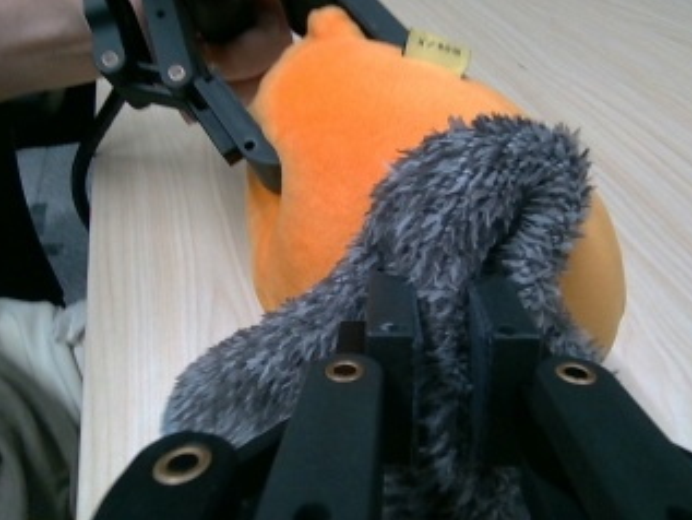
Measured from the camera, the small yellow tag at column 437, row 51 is 5.6 in away.
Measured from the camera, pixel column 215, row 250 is 11.1 in away.
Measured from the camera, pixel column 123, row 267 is 11.1 in away.
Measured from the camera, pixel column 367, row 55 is 5.6 in away.
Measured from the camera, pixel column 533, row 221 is 3.6 in away.
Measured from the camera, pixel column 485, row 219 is 3.4 in away.
